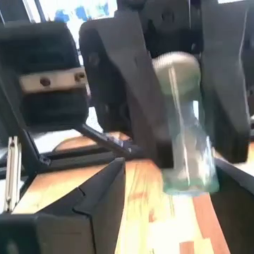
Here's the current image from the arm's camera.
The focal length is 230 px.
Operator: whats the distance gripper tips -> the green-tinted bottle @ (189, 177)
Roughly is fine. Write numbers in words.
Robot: One inch
